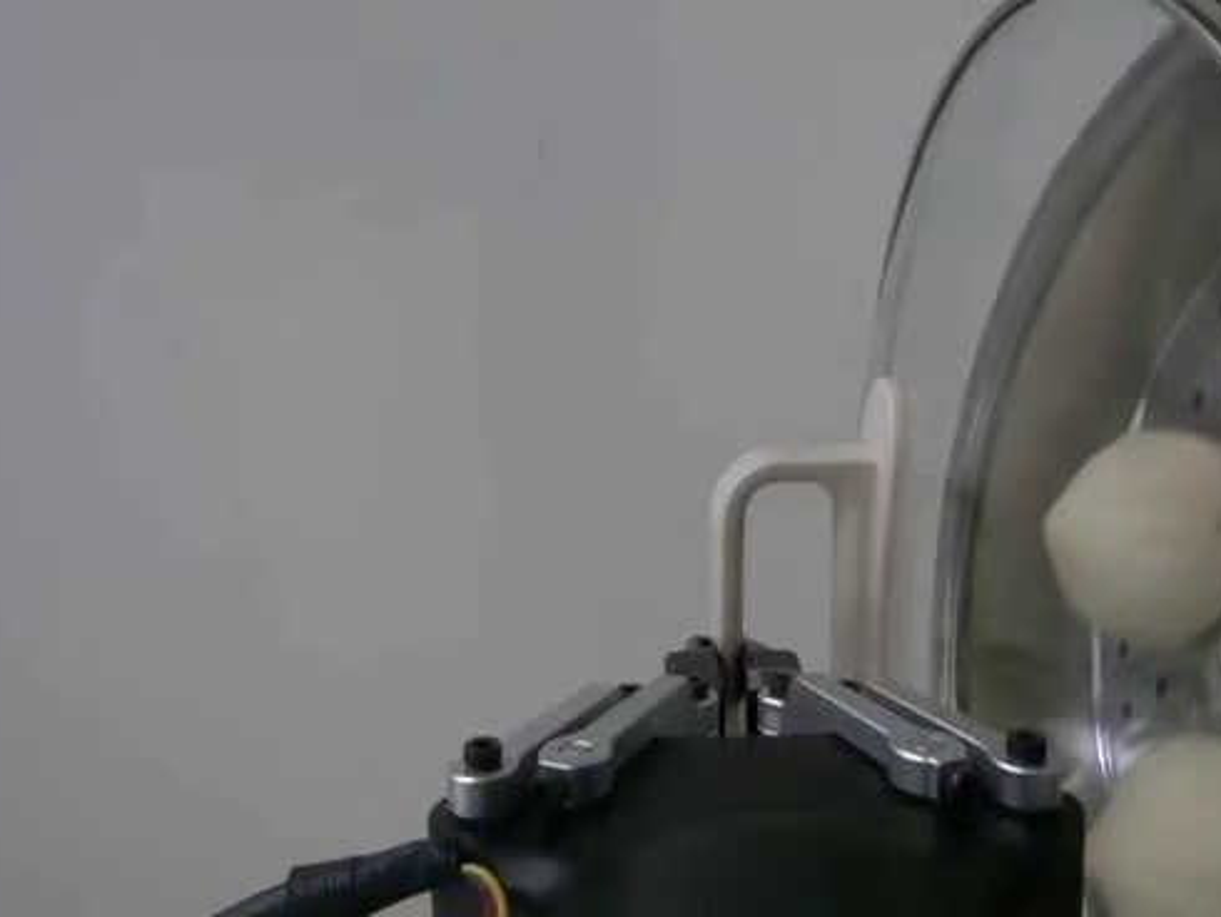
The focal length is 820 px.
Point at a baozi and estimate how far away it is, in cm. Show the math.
Location: (1149, 534)
Opposite edges: (1146, 429), (1146, 646)
Span in pixels = 646 - 429 = 217 px
Real span ≈ 7.6 cm
Depth = focal length · real span / span in pixels = 820 · 7.6 / 217 = 28.7 cm
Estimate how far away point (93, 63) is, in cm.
53.0
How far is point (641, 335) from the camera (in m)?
0.537
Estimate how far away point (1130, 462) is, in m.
0.284
